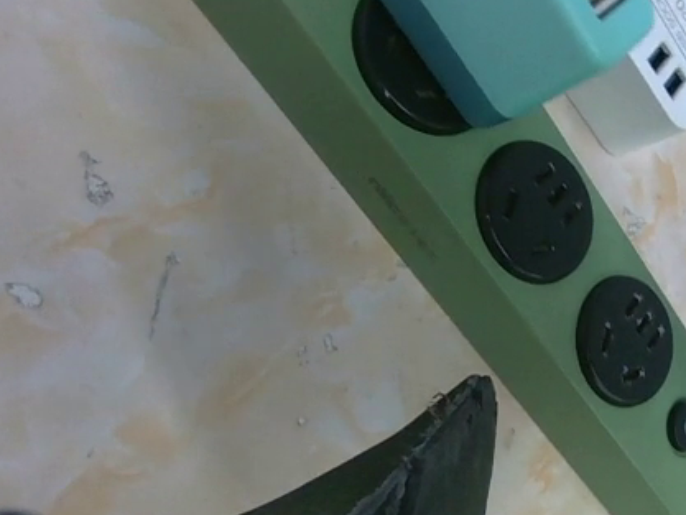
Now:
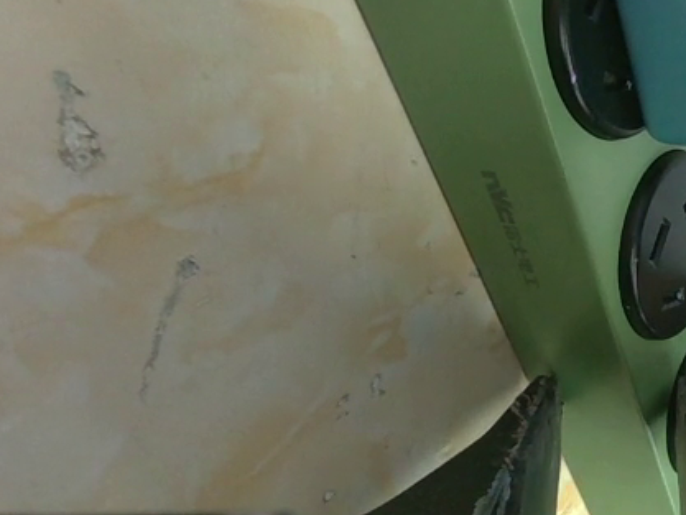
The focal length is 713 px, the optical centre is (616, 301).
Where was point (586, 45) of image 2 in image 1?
[393, 72]
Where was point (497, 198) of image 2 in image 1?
[385, 195]
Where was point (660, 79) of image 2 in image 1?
[452, 82]
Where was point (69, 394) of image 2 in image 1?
[105, 333]
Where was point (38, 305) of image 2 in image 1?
[82, 279]
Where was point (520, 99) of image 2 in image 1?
[361, 117]
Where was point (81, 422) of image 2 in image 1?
[114, 351]
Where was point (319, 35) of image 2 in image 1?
[245, 114]
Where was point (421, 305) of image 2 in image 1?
[358, 286]
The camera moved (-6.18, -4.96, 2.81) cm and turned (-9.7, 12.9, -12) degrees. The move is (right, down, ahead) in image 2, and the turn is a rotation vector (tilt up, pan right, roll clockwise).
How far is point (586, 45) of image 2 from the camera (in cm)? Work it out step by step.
Match in image 1: (393, 72)
Lens distortion: small
With the camera's turn undone = (393, 72) rotated by (9.7, -12.9, 12) degrees = (252, -172)
Shift in x = 252 − 586 = -334 px
Pixels from centre = 252 − 616 = -364 px
Depth = (focal length × move right − pixels from centre × move ahead) ÷ shift = (713 × (-6.18) − (-364) × 2.81) ÷ (-334) = (-4406.34 − (-1022.84)) ÷ (-334) = -3383.5 ÷ (-334) = 10.1 cm
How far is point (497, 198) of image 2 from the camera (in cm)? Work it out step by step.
Match in image 1: (385, 195)
Lens distortion: small
With the camera's turn undone = (385, 195) rotated by (9.7, -12.9, 12) degrees = (220, -24)
Shift in x = 220 − 497 = -277 px
Pixels from centre = 220 − 616 = -396 px
Depth = (focal length × move right − pixels from centre × move ahead) ÷ shift = (713 × (-6.18) − (-396) × 2.81) ÷ (-277) = (-4406.34 − (-1112.76)) ÷ (-277) = -3293.58 ÷ (-277) = 11.9 cm
